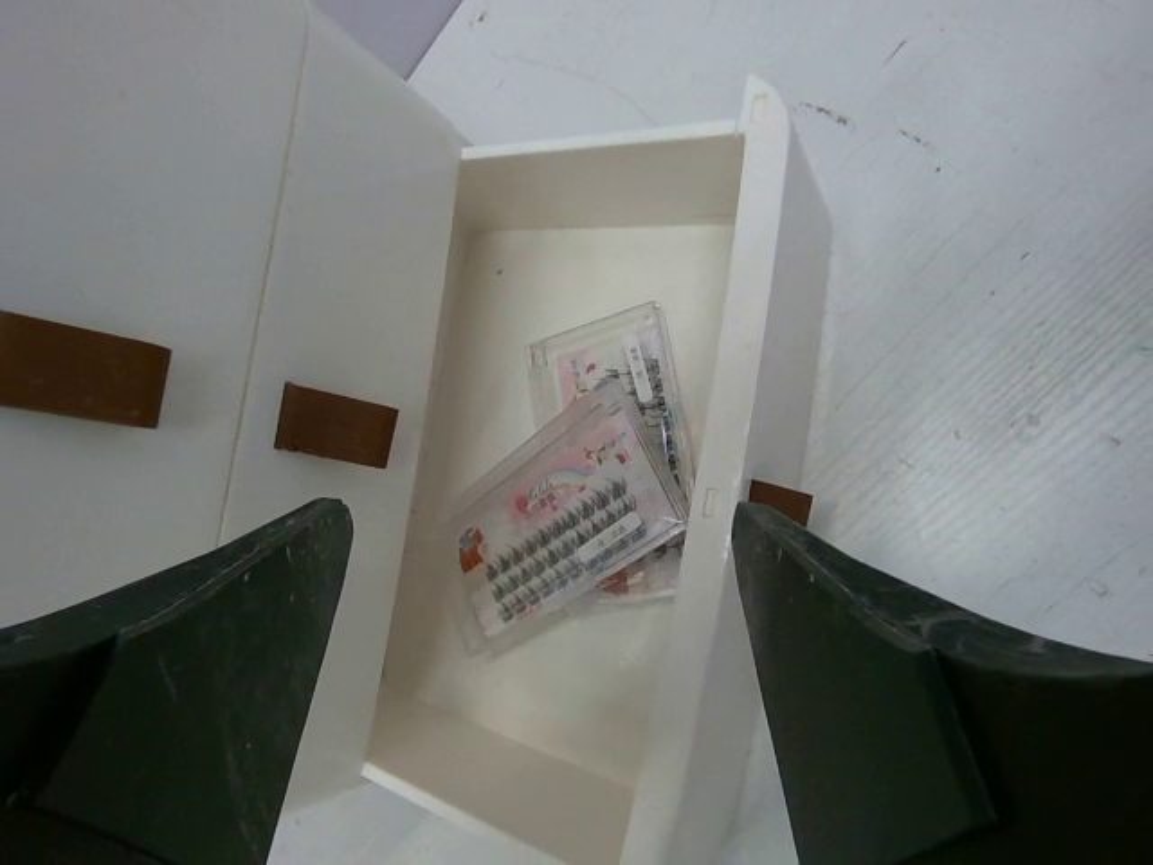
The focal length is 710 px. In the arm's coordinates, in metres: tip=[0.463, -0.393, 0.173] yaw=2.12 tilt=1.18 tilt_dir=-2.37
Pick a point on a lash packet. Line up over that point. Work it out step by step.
Lash packet: pixel (582, 500)
Spot straight below the gripper: (731, 560)
Error right in the picture ≈ -0.063 m
Error up in the picture ≈ 0.028 m
Picture right, in the arm's axes = (cos(yaw), sin(yaw)) = (cos(2.12), sin(2.12)) = (-0.522, 0.853)
Picture up, in the arm's axes = (-sin(yaw), cos(yaw)) = (-0.853, -0.522)
Move = error right × picture right + error up × picture up = -0.063 × (-0.522, 0.853) + 0.028 × (-0.853, -0.522) = (0.009, -0.068) m
Target = tip + move = (0.463, -0.393) + (0.009, -0.068) = (0.472, -0.461) m
Distance to move = √(0.009² + (-0.068)²) = 0.069 m
Lined up before the move (within 0.02 m)? 0.069 ≥ 0.02, so no
